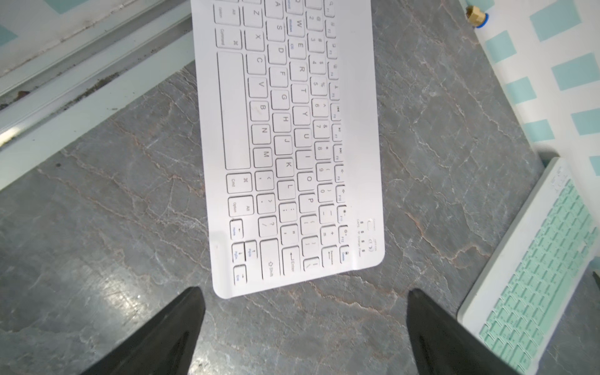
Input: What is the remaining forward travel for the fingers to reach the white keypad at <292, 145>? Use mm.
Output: 105 mm
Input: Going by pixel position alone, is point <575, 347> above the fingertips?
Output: no
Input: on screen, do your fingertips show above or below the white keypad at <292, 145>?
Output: below
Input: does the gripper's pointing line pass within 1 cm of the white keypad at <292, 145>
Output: no
